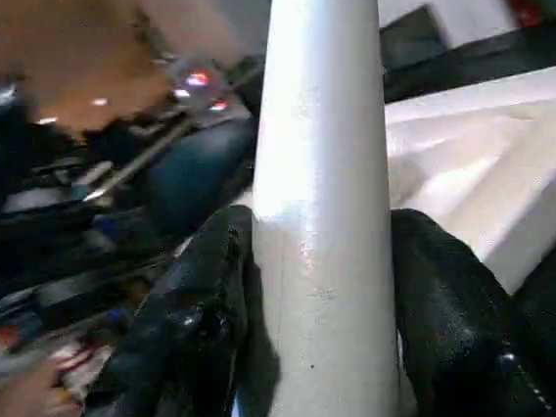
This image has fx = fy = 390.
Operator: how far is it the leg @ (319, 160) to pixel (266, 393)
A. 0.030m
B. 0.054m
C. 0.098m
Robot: B.
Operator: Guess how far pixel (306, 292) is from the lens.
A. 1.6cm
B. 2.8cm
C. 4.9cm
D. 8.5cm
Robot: D.
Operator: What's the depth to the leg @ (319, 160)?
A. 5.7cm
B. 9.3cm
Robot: B.
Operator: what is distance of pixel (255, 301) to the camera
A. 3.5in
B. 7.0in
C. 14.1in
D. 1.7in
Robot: A.
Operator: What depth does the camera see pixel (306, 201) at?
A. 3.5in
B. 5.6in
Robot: A.
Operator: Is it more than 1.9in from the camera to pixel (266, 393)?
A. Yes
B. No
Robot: A.
